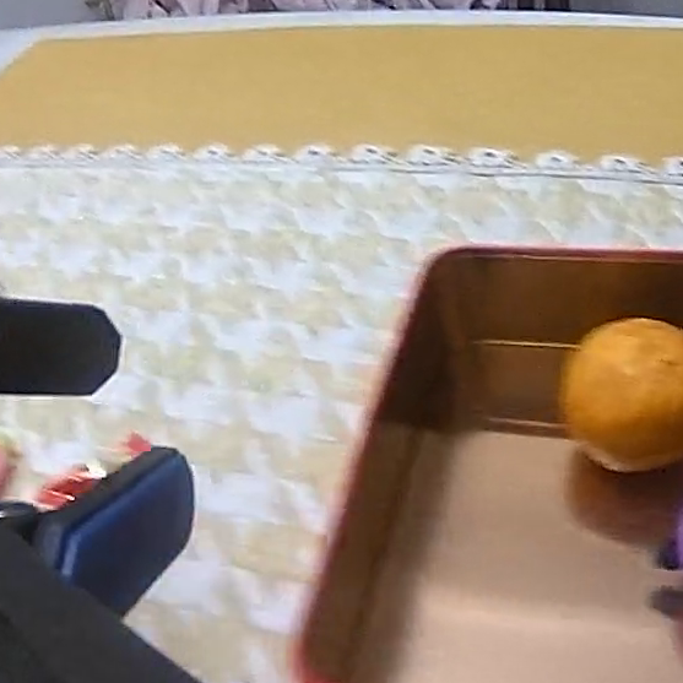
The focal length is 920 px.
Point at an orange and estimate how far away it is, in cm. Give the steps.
Location: (638, 383)
Edge pixels: (637, 319), (637, 471)
Apparent span = 471 − 319 = 152 px
Real span ≈ 5.2 cm
Depth = focal length × real span ÷ apparent span = 920 × 5.2 ÷ 152 = 31.5 cm
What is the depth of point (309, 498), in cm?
34.2
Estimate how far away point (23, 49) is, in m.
0.750
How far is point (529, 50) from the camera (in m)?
0.601
